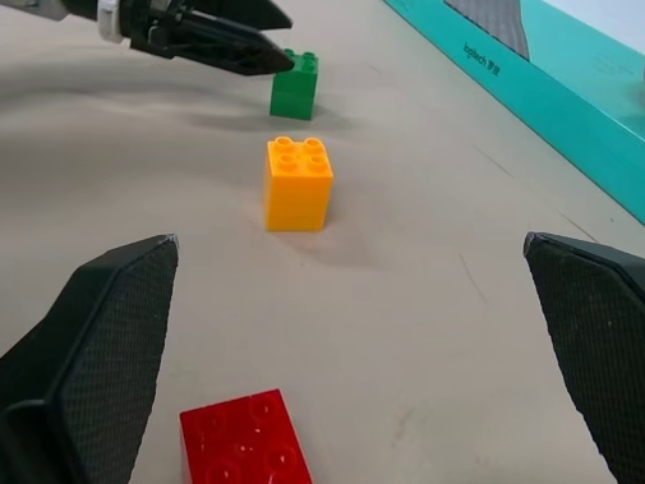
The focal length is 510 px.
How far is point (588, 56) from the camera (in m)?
0.444
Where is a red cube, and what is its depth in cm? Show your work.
Position in the image: (244, 453)
Edges: (187, 464), (300, 445)
Size in pixels = sqrt((300 - 187)^2 + (464 - 445)^2) = 115 px
Real size: about 3.0 cm
Distance = focal length * real size / size in pixels = 510 * 3.0 / 115 = 13.3 cm
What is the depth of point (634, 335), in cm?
6.9
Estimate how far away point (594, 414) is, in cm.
7.8
